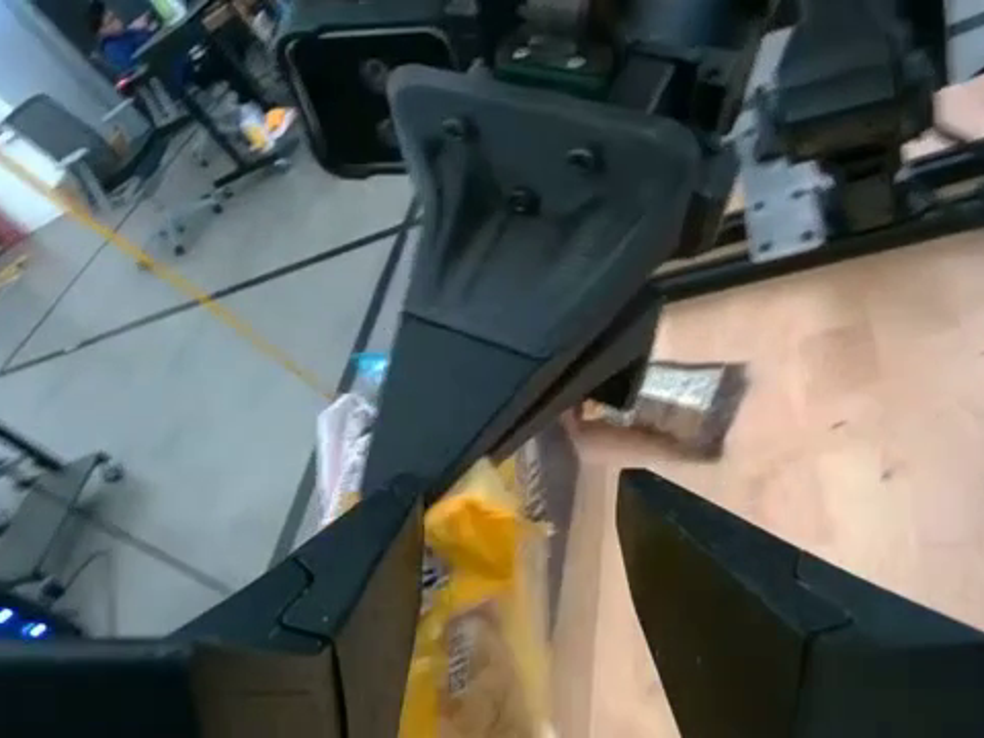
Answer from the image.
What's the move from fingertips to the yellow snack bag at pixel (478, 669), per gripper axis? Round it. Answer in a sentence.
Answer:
It needs 1 cm left, 3 cm down and 1 cm back.
